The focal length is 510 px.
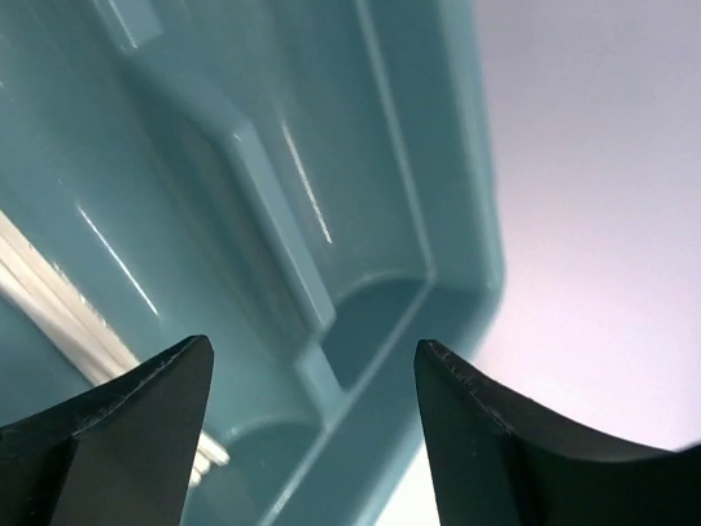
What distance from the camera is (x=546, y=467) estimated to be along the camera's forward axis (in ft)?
0.198

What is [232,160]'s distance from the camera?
0.165 metres

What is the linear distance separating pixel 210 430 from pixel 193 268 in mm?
95

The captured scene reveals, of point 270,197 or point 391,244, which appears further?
point 391,244

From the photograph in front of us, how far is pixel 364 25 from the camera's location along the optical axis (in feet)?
0.800

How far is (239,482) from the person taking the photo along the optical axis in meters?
0.248

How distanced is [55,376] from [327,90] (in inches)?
7.21

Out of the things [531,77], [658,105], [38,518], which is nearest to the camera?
[38,518]

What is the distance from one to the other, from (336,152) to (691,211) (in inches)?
8.57

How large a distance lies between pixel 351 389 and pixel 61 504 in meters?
0.217

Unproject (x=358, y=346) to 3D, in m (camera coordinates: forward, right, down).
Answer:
(0.296, 0.004, 0.049)

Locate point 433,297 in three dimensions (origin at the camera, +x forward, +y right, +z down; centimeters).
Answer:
(31.7, 5.1, 2.2)

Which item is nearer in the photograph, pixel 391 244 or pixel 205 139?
pixel 205 139

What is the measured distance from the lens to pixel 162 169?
18.0 centimetres

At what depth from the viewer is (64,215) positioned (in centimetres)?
18.1

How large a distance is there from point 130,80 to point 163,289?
0.087 m

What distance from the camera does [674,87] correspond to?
0.275 meters

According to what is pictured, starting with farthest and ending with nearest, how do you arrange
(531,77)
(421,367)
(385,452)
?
1. (531,77)
2. (385,452)
3. (421,367)

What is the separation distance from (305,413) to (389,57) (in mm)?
183

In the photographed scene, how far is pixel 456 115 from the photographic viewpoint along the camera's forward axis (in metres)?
0.255

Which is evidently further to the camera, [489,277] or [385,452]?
[489,277]

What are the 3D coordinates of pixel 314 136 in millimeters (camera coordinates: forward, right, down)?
(271, -19, -66)

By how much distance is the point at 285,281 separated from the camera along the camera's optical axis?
19.7cm
